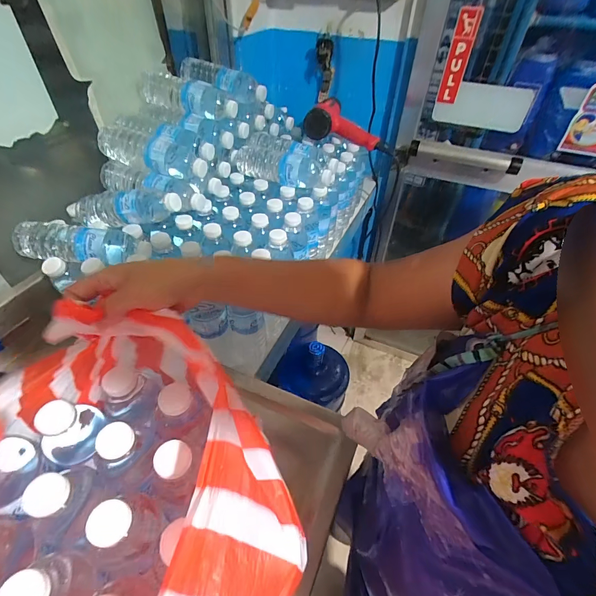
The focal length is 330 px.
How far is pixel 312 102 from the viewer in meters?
1.116

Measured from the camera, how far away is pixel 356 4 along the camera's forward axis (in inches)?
34.54

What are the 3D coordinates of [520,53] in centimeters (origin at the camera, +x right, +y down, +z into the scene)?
(93.6, -103.1, 139.6)

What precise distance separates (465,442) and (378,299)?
179 millimetres

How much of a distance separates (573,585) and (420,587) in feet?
0.353

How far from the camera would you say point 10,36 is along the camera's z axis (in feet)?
1.615

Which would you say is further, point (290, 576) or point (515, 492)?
point (290, 576)

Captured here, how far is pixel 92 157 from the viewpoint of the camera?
28.75 inches

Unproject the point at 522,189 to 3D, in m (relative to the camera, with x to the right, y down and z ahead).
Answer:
(0.181, -0.087, 0.268)

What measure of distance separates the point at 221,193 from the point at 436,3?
2.276 feet

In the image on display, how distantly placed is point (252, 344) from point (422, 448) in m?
0.453

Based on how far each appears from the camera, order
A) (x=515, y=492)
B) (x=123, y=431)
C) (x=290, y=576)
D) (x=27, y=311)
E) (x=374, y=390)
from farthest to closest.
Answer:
(x=374, y=390), (x=27, y=311), (x=123, y=431), (x=290, y=576), (x=515, y=492)

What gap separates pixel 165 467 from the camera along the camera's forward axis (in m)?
0.291

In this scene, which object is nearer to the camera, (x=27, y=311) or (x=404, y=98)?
(x=27, y=311)

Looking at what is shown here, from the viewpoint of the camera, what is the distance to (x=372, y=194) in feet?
3.720

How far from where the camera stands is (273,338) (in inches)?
25.92

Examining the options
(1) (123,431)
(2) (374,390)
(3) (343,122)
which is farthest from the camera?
(2) (374,390)

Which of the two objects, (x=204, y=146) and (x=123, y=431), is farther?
(x=204, y=146)

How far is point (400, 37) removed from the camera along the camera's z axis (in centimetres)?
88.8

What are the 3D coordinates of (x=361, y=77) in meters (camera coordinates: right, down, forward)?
(0.198, -0.686, 1.033)

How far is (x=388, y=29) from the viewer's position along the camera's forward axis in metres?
0.851

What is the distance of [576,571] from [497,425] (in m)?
0.076

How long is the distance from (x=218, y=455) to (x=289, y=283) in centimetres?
18.7
